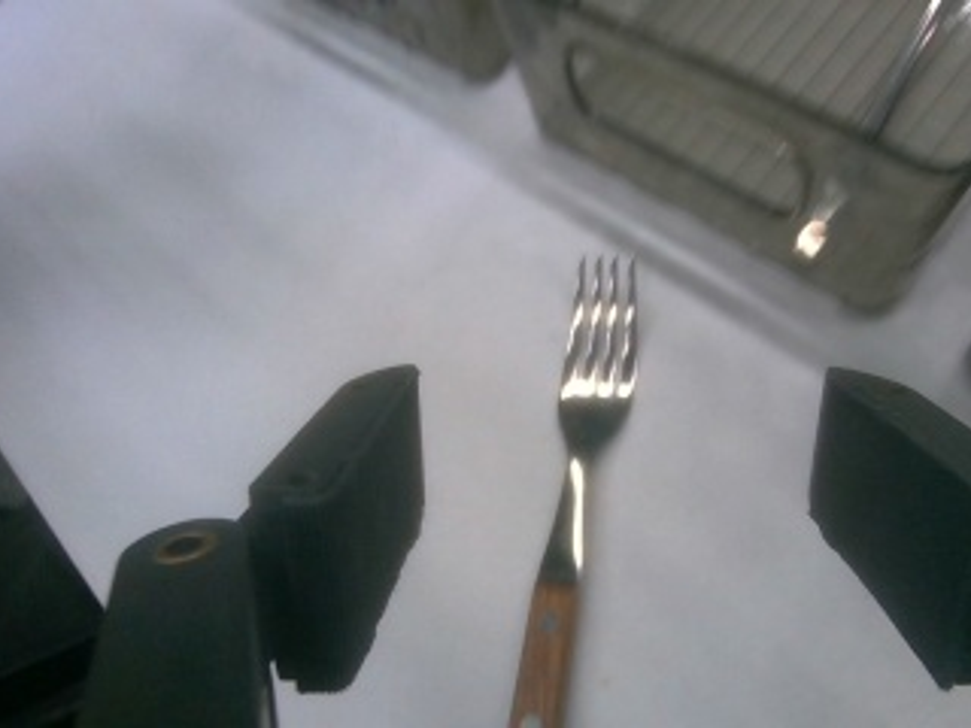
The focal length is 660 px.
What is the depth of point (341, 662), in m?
0.07
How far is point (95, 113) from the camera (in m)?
0.33
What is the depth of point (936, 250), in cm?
21.3
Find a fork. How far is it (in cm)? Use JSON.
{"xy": [599, 362], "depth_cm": 22.3}
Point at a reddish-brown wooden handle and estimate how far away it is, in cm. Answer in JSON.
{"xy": [550, 620], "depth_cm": 19.1}
